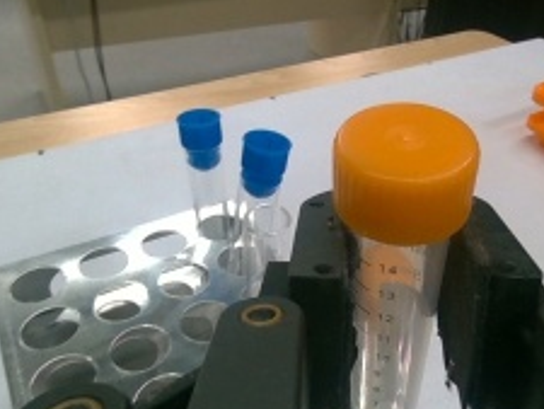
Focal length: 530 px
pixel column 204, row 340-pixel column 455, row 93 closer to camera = pixel column 204, row 340
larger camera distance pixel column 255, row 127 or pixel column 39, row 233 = pixel column 255, row 127
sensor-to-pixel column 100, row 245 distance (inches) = 8.5
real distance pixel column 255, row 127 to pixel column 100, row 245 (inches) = 10.0
